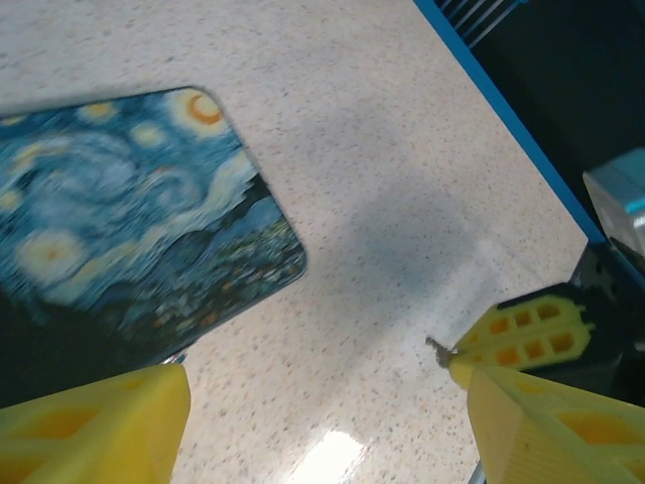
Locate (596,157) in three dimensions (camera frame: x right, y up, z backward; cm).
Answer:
(39.6, 12.1, -56.2)

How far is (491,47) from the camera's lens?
58.5cm

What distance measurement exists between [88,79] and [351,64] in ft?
0.866

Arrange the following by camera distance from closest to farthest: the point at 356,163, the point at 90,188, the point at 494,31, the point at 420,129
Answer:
the point at 90,188 < the point at 356,163 < the point at 420,129 < the point at 494,31

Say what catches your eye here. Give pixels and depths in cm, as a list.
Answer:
- tin (131, 212): 18.6 cm

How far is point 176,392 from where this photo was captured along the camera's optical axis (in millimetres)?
88

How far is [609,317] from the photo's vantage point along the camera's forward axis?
0.563ft

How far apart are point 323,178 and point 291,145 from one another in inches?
1.58

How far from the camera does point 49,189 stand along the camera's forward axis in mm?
172

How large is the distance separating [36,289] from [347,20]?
0.436 meters

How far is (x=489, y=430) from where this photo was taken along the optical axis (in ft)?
0.273

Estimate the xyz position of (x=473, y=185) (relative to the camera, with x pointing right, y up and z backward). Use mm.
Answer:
(178, 67, -461)

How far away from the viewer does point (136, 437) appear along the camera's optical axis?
0.071 meters

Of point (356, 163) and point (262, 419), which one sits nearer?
point (262, 419)

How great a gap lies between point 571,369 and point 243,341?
0.620ft

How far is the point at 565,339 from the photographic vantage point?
174mm

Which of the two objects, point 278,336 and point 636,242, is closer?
point 636,242

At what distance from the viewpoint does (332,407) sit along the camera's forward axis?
0.914ft
